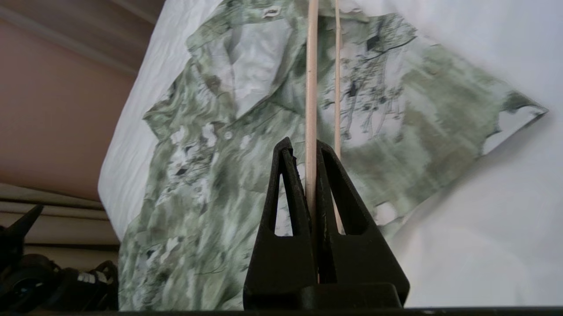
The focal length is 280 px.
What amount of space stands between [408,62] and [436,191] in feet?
0.383

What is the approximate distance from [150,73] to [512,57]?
2.717ft

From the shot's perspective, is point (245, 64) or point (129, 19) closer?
point (245, 64)

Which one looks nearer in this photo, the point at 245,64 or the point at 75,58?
the point at 245,64

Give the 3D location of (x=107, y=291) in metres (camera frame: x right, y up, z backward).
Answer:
(-0.399, -0.306, -0.637)

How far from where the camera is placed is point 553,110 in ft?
0.593

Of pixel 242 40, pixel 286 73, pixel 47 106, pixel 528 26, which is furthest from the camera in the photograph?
pixel 47 106

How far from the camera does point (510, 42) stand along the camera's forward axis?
20.7cm

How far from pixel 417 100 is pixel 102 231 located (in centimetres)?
164.5

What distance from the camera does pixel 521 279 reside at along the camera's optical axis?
175 millimetres

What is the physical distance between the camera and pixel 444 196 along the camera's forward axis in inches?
8.46

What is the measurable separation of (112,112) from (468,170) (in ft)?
5.395

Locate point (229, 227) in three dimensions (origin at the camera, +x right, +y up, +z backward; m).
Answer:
(-0.066, -0.088, -0.360)

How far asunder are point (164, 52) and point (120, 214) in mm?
447

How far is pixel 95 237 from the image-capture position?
1407mm

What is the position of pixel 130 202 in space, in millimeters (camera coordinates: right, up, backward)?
(-354, -102, -655)

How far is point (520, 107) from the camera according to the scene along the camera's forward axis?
188 mm

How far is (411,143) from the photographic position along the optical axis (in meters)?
0.233

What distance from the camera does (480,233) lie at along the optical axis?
0.195 metres

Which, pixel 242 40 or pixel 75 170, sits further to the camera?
pixel 75 170

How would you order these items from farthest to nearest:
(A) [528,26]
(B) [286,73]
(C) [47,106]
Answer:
(C) [47,106] → (B) [286,73] → (A) [528,26]

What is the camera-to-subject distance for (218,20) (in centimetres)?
49.3

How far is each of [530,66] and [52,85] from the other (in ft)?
5.491
